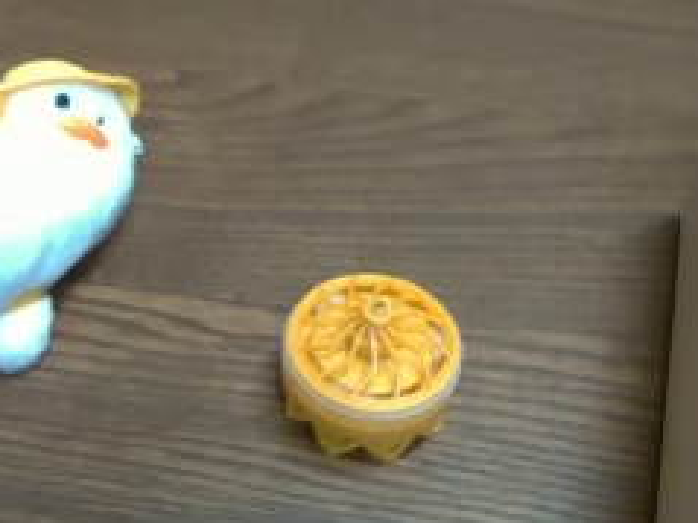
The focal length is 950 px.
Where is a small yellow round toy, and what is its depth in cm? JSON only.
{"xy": [372, 334], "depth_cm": 27.5}
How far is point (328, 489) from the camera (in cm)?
26.1
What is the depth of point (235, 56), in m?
0.415
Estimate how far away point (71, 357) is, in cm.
28.4
